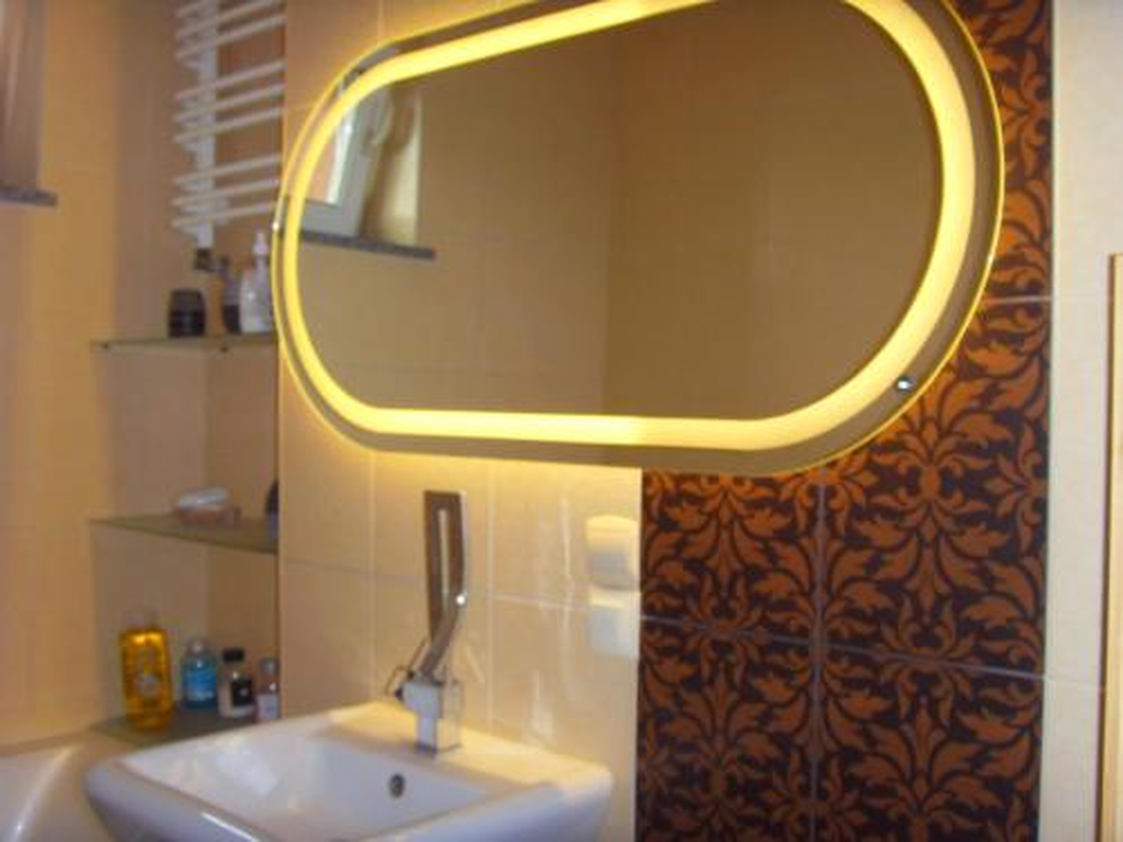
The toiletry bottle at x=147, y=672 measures 0.08 m across.
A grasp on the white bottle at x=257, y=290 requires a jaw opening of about 0.05 m.
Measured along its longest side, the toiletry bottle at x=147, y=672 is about 0.20 m.
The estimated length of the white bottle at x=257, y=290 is 0.16 m.
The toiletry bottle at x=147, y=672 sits 3.03 m from the camera.
